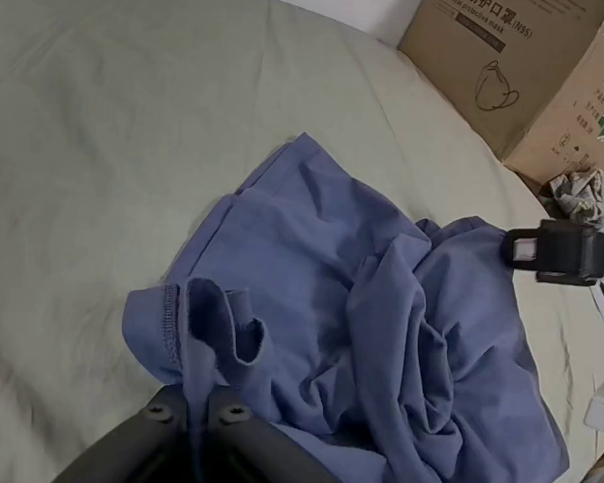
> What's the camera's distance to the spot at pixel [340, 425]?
21.4 cm, roughly.
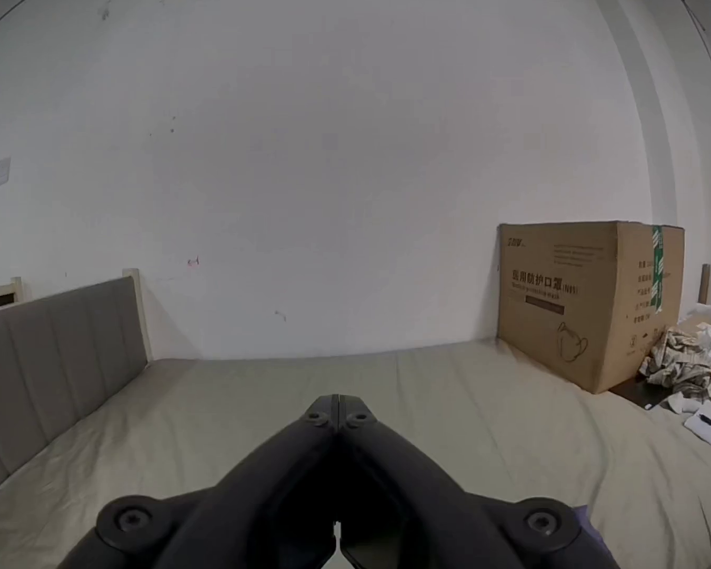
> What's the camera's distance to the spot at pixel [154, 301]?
103.4 cm, roughly.
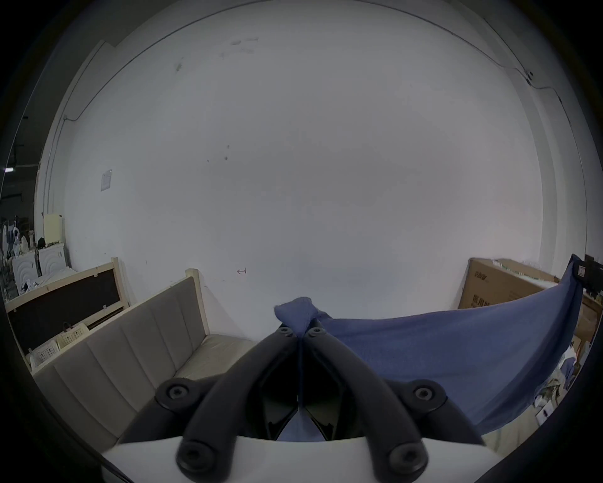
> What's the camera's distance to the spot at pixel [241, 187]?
75.7 cm, roughly.
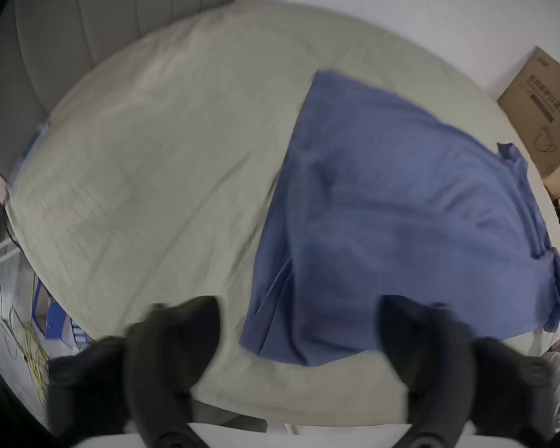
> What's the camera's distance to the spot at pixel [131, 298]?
13.1 cm, roughly.
